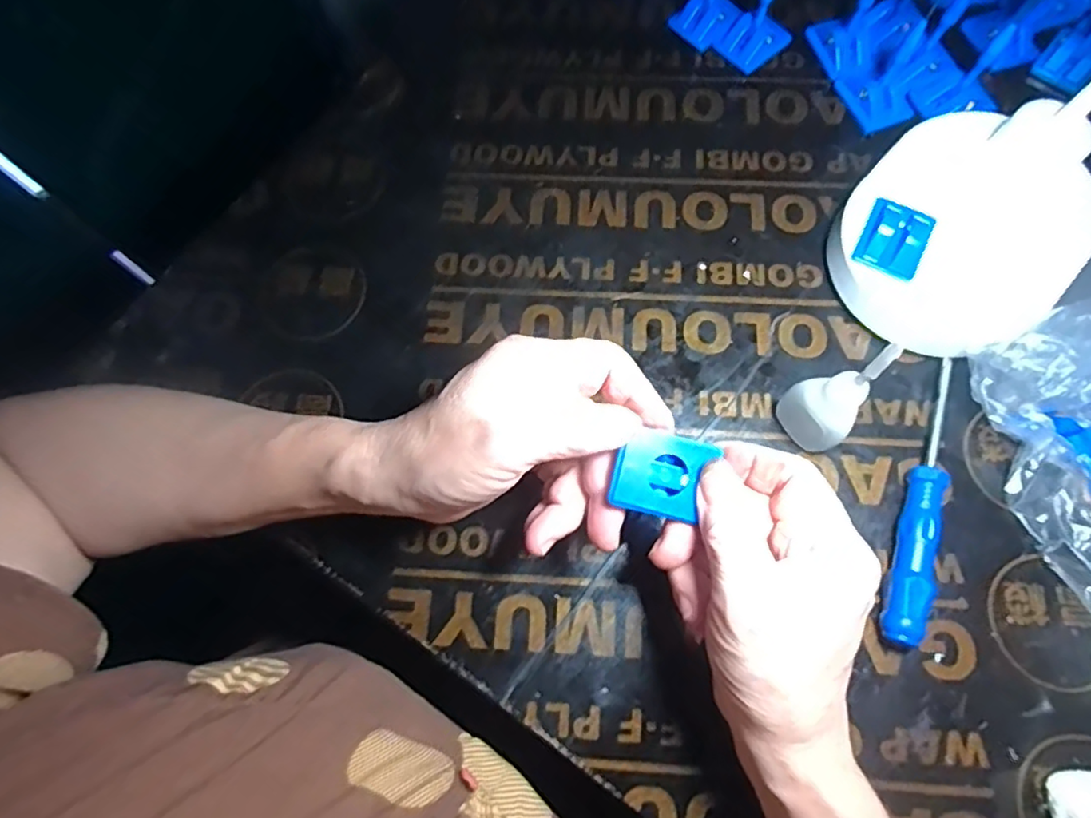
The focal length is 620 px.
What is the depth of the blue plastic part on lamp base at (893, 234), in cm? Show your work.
Edges: (906, 206), (879, 272)
Real span ≈ 3.9 cm
Apparent span = √((906 - 879)² + (272 - 206)²) = 71 px
Depth = focal length · real span / apparent span = 620 · 3.9 / 71 = 34.1 cm
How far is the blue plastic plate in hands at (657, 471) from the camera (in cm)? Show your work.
Edges: (606, 500), (721, 450)
Real span ≈ 5.3 cm
Apparent span = √((721 - 606)² + (500 - 450)²) = 125 px
Depth = focal length · real span / apparent span = 620 · 5.3 / 125 = 26.3 cm
